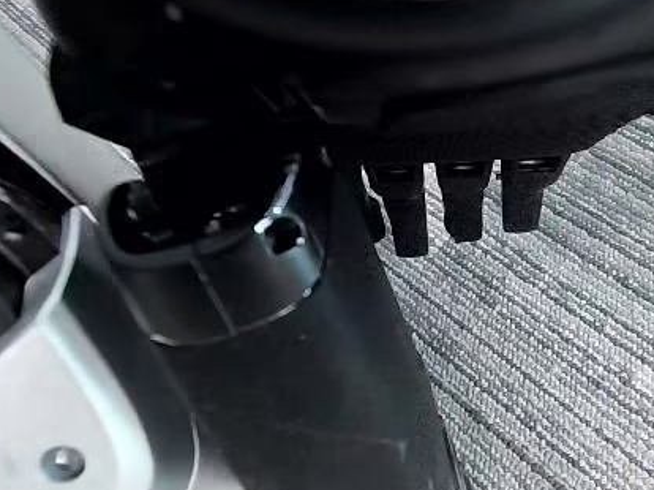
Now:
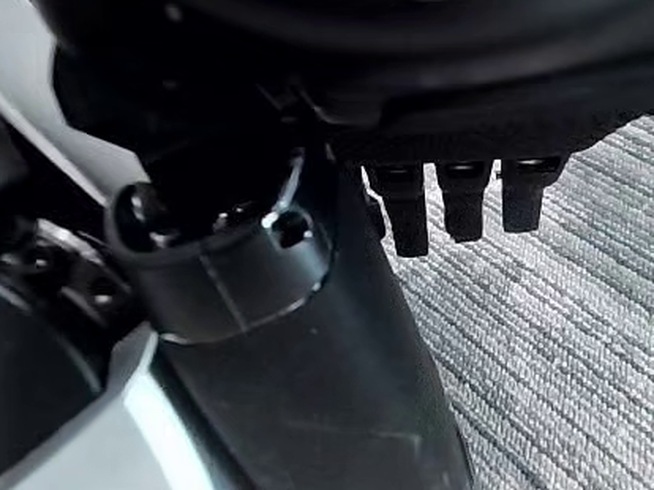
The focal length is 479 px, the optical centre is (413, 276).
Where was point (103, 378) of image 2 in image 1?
[17, 306]
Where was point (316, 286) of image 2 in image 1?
moved
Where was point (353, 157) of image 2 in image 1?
on the gripper
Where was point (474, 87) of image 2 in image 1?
on the gripper
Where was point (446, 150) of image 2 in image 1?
on the gripper
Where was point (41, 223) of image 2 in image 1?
out of view
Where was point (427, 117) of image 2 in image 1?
on the gripper
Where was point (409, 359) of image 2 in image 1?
on the gripper
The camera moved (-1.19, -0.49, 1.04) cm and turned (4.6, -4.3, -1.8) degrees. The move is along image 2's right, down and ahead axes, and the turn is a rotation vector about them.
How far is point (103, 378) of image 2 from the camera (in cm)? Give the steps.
Same point in image 1: (17, 306)
Lens distortion: small
Without the rotation = (17, 306) rotated by (-4.6, 4.3, 1.8) degrees = (70, 331)
Shift in y = 331 - 378 = -47 px
Pixels from centre = 331 - 276 = 55 px
Depth = (focal length * move down - pixels from centre * move ahead) / shift = (479 * (-0.49) - 55 * 1.04) / (-47) = (-234.71 - 57.2) / (-47) = -291.91 / (-47) = 6.2 cm
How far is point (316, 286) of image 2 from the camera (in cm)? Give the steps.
Same point in image 1: it moved, so can't triangulate
Depth by eye: about 6.3 cm
